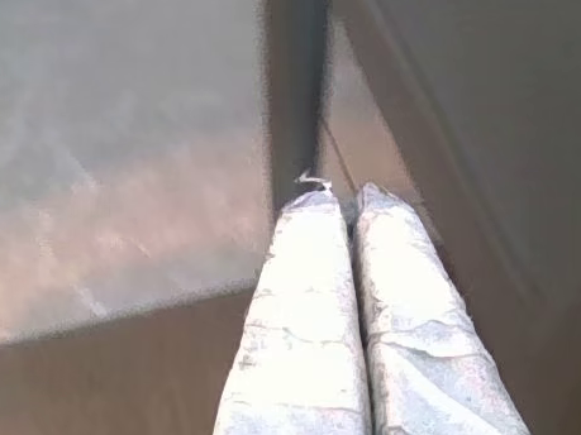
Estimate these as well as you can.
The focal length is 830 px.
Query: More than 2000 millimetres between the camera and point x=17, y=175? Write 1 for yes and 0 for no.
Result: 0
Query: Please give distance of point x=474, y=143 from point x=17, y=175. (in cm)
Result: roughly 81.3 centimetres
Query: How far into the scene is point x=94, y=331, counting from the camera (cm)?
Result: roughly 84.1 centimetres
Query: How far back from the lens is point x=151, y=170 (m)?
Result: roughly 0.968 metres
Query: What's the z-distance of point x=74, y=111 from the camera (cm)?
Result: roughly 102.1 centimetres
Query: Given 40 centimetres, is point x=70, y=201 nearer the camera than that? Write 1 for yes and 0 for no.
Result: 0
